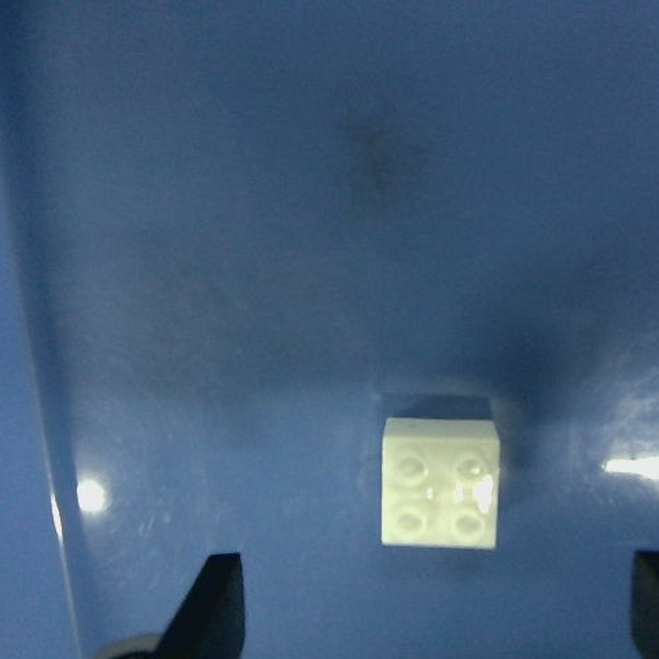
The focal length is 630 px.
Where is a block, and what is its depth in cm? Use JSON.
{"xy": [440, 466], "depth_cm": 19.1}
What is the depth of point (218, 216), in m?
0.20
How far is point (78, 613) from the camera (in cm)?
22.3
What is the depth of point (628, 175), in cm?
19.4
